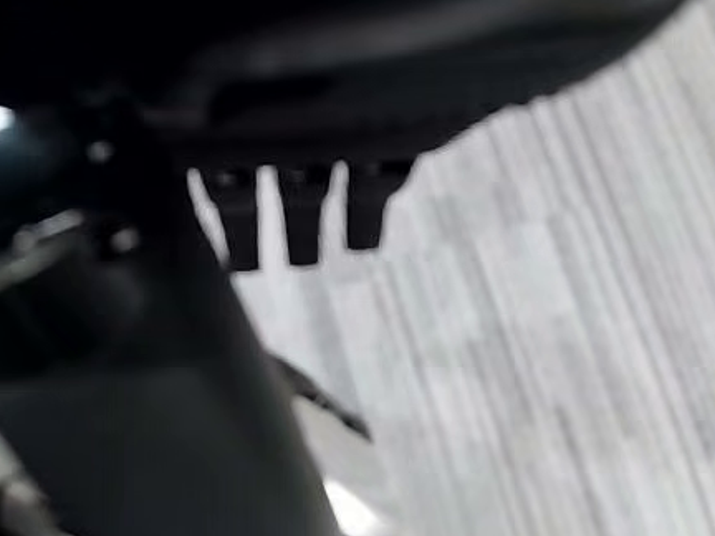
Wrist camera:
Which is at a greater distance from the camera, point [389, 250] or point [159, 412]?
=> point [389, 250]
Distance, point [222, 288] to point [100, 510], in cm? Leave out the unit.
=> 4.0
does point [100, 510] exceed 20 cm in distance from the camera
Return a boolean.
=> false
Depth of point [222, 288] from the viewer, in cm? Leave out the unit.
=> 7.8
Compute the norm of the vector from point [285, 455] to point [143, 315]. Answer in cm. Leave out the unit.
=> 4.0
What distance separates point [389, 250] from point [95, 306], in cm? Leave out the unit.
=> 63.8
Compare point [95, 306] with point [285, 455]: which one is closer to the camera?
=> point [95, 306]
